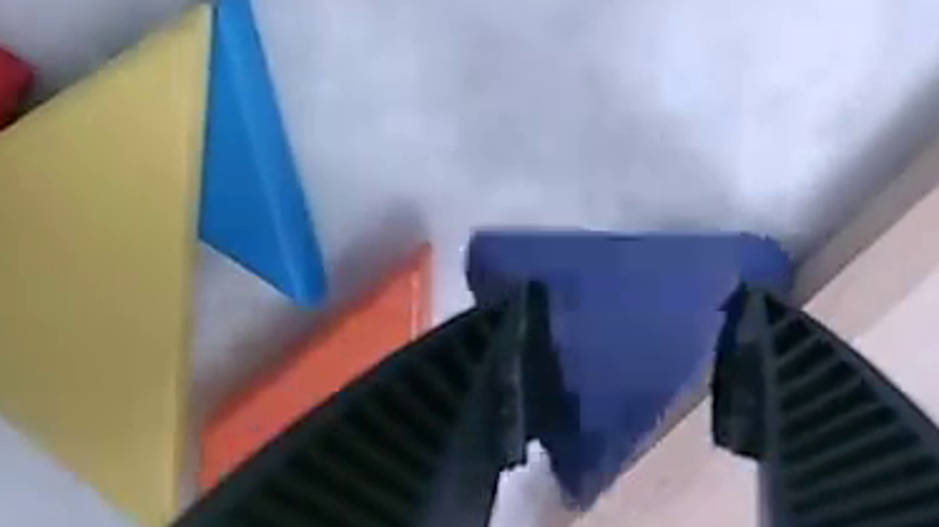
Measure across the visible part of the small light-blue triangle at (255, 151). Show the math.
True size ≈ 1.2 cm
Edges: (200, 167), (290, 142)
Size in the image = √((290 − 200)² + (167 − 142)²) = 93 px
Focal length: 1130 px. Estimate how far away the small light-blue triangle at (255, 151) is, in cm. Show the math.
Distance = focal length × true size ÷ size in the image = 1130 × 1.2 ÷ 93 = 14.6 cm
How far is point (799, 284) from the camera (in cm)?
16.1
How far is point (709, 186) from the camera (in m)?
0.158
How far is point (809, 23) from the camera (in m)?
0.148
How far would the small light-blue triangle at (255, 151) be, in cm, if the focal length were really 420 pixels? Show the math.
Distance = focal length × true size ÷ size in the image = 420 × 1.2 ÷ 93 = 5.4 cm
